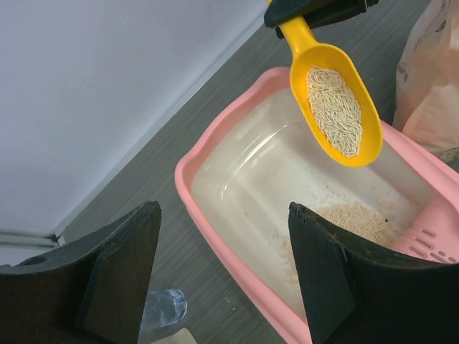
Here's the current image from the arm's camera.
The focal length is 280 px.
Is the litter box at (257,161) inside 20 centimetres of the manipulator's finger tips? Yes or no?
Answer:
No
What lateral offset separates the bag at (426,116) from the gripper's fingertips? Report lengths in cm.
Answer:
It's 22.6 centimetres right.
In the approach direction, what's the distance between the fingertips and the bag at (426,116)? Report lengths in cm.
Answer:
Around 16.6 centimetres to go.
